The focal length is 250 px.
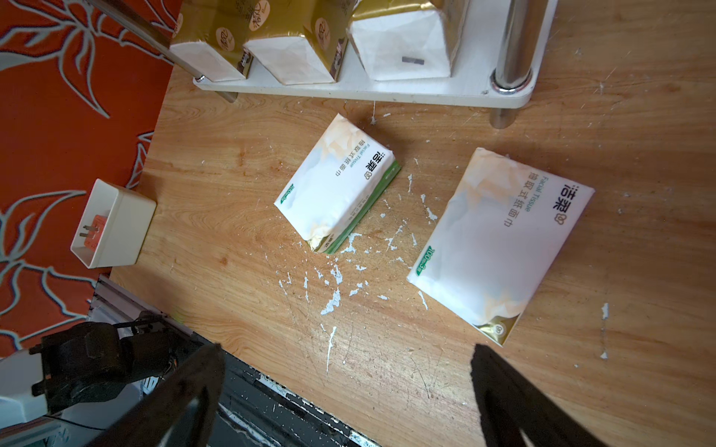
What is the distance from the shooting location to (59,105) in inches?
19.53

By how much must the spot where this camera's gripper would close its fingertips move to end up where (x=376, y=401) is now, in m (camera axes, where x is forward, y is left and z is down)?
(0.179, -0.028, 0.137)

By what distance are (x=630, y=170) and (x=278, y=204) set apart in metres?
0.354

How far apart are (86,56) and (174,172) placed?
0.921 feet

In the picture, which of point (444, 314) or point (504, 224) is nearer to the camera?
point (504, 224)

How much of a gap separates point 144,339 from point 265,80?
0.414m

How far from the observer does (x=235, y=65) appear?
0.354 m

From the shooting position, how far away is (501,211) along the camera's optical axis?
0.208 meters

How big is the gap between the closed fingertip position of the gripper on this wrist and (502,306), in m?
0.157

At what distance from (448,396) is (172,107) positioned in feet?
2.418

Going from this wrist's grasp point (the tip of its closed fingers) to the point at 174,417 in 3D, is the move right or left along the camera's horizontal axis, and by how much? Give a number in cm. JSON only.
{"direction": "left", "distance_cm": 4.9}

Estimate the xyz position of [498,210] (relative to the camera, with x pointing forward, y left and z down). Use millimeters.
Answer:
(209, -124, -6)

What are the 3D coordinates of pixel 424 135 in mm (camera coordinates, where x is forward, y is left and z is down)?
(311, -92, -96)

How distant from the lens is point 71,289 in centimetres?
54.5

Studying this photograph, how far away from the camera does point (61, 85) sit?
0.495 meters

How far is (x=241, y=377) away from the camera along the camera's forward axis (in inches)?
14.13

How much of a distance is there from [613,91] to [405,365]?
325mm

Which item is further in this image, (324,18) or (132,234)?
(132,234)

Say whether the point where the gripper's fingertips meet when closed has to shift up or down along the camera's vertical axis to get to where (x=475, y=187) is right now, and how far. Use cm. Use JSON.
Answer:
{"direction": "up", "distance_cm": 7.6}

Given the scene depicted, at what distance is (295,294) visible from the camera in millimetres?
345

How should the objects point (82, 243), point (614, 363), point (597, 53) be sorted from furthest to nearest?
point (82, 243) > point (597, 53) > point (614, 363)

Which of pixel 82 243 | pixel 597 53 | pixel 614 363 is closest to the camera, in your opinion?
pixel 614 363

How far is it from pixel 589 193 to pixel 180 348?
22.02 inches

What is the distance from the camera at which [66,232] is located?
528mm

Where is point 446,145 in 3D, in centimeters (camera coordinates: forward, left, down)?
(29.7, -11.4, -8.1)

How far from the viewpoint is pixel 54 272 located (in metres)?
0.521
